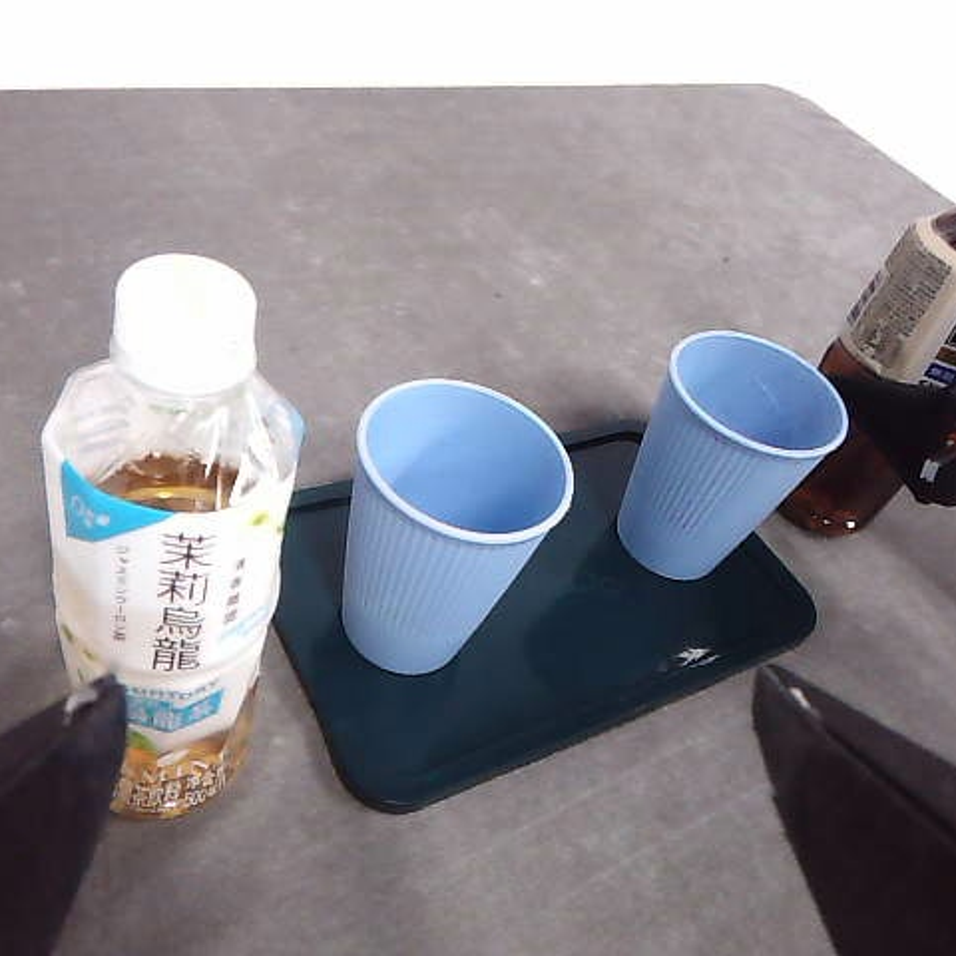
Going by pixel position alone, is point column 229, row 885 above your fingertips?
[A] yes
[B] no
B
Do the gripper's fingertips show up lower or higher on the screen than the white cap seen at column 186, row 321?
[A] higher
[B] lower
B
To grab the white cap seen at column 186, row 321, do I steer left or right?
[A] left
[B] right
A
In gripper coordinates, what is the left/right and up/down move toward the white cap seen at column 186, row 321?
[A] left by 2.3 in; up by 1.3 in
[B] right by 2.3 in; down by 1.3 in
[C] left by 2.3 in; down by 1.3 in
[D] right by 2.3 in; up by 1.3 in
A
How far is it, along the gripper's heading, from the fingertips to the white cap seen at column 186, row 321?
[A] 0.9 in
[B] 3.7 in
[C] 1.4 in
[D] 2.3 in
B
